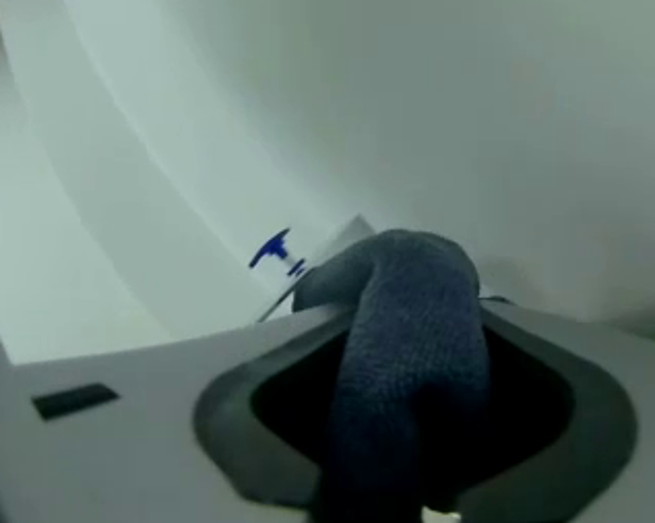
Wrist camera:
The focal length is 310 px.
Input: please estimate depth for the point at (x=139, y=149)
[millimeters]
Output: approx. 672 mm
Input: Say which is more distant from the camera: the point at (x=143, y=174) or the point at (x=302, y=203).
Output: the point at (x=143, y=174)
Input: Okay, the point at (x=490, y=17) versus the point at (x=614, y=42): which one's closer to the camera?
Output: the point at (x=614, y=42)
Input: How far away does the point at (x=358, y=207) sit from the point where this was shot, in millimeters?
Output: approx. 252 mm
